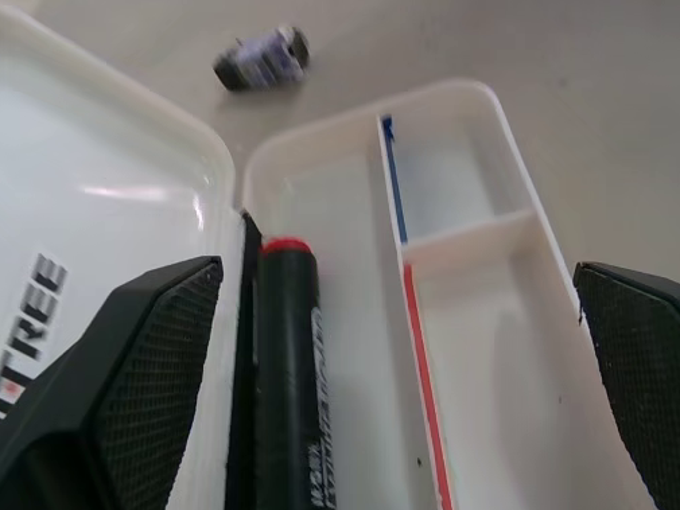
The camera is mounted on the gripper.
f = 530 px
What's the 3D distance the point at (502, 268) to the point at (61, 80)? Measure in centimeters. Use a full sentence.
Between the point at (502, 268) and the point at (61, 80), the distance is 14.2 cm.
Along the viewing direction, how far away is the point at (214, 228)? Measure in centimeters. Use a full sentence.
Seen from the camera, the point at (214, 228) lies at a depth of 17.4 cm.
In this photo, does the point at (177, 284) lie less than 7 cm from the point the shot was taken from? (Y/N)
N
